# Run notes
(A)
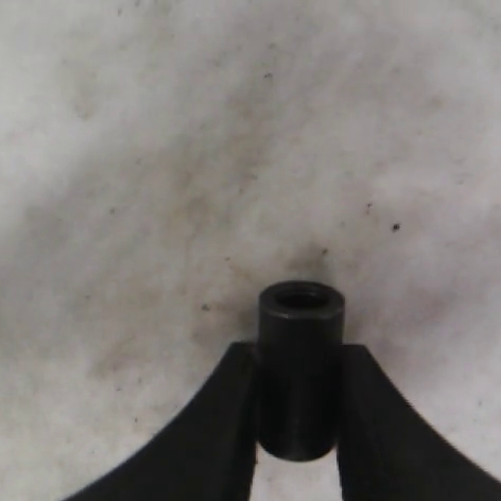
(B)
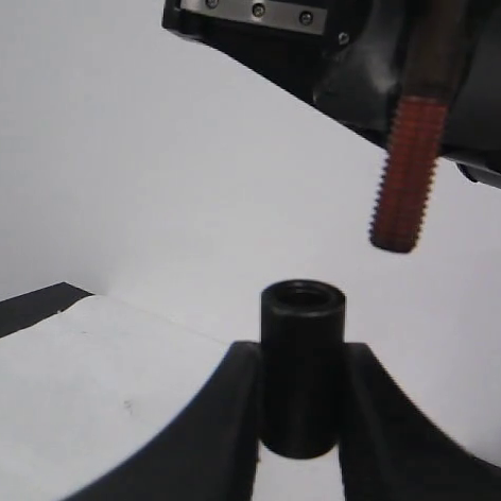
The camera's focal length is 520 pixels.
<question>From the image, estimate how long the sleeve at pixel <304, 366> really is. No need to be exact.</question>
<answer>36 mm.</answer>
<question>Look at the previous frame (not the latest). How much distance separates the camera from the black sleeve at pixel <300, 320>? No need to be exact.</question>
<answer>Its depth is about 99 mm.</answer>
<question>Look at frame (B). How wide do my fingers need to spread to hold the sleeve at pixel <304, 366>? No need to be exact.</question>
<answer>Approximately 17 mm.</answer>
